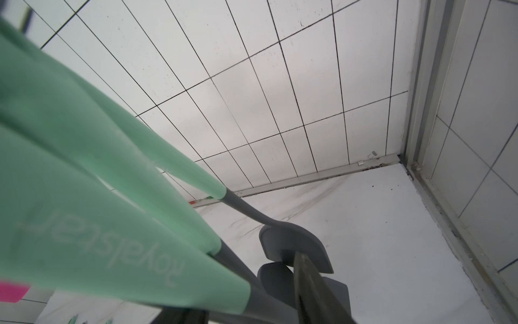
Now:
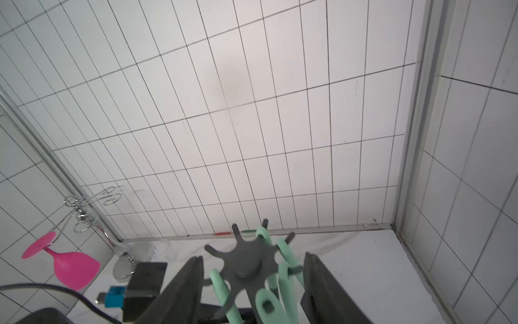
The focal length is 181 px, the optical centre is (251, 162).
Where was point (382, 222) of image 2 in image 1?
[387, 153]
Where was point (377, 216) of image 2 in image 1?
[378, 146]
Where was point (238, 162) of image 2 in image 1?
[152, 111]
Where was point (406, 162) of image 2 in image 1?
[426, 36]
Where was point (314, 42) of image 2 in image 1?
out of view
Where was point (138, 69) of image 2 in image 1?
out of view
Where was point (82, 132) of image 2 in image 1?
out of view
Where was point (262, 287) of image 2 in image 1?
moved
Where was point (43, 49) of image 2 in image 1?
out of view
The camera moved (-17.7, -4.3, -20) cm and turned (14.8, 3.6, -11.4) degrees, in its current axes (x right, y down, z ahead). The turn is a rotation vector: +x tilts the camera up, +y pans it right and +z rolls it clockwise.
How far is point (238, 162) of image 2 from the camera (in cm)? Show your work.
Same point in image 1: (152, 111)
Lens distortion: small
Without the rotation = (152, 111) rotated by (-14.8, -3.6, 11.4) degrees = (150, 139)
Parallax in x = 150 − 238 = -88 px
Pixels from centre = 150 − 251 = -101 px
Depth = (focal length × move right − pixels from centre × move ahead) ÷ parallax = (181 × (-17.7) − (-101) × (-20)) ÷ (-88) = (-3203.7 − 2020) ÷ (-88) = -5223.7 ÷ (-88) = 59.4 cm
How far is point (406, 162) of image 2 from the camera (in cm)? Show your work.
Same point in image 1: (426, 36)
Lens distortion: small, but non-square pixels can throw off triangulation
Depth ≈ 48.6 cm
